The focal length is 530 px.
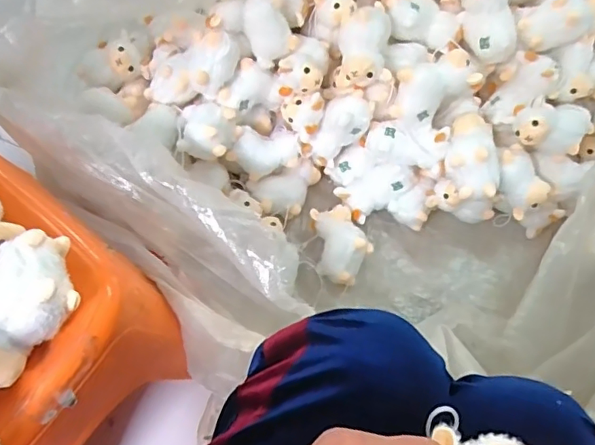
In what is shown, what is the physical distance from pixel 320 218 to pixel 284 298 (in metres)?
0.233

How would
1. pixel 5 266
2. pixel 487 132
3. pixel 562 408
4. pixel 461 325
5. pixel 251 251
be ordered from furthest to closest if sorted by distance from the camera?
pixel 487 132, pixel 461 325, pixel 251 251, pixel 5 266, pixel 562 408

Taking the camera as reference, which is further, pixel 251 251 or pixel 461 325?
pixel 461 325

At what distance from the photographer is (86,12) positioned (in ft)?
2.135

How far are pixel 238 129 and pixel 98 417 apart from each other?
42.7 cm

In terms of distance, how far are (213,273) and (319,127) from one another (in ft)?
0.926

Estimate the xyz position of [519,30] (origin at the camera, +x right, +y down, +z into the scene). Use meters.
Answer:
(0.315, -0.273, 0.756)

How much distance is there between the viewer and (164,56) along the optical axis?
0.810 meters

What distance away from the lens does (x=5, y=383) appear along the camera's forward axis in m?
0.429

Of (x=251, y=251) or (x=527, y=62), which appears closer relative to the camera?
(x=251, y=251)

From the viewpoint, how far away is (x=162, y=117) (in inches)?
30.02

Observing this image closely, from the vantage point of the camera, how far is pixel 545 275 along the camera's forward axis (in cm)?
70.1

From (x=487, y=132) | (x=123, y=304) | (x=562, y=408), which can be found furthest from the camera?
(x=487, y=132)

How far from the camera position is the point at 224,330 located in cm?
55.4

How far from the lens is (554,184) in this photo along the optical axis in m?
0.774

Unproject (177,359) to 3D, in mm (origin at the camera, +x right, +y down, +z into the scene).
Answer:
(-136, 155, 604)

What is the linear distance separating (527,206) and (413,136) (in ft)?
0.635

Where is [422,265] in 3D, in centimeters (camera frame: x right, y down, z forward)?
(19.8, 6.8, 84.0)

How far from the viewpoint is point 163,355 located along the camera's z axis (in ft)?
1.897

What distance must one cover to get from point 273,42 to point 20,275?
47.0cm

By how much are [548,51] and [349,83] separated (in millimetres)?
282

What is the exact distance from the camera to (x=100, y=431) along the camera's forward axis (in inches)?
28.85

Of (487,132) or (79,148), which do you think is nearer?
(79,148)
